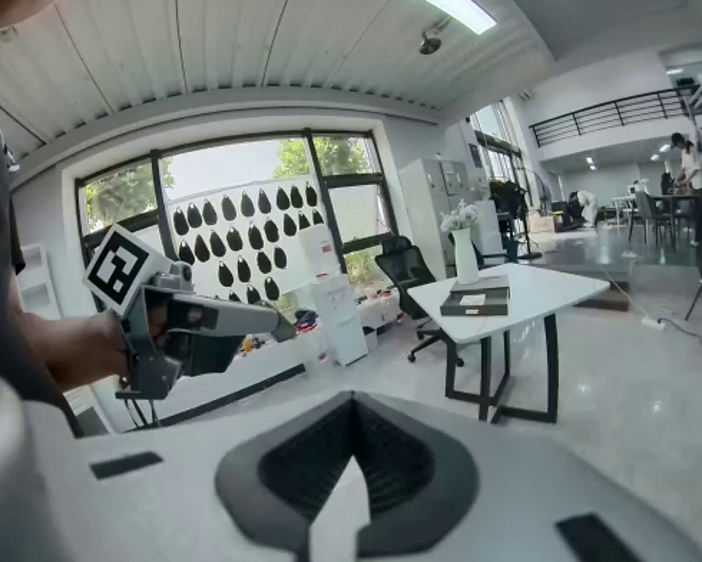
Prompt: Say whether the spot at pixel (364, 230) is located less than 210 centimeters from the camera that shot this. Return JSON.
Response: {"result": false}

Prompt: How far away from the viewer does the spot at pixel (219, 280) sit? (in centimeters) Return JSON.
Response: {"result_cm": 201.9}

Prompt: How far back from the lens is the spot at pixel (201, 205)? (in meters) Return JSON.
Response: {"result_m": 1.905}

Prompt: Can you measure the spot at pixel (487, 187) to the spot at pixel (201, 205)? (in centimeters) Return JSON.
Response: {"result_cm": 464.0}

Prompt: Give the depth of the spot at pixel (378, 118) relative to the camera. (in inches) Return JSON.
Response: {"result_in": 96.8}

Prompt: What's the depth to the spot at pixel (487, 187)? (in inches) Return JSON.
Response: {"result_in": 142.7}

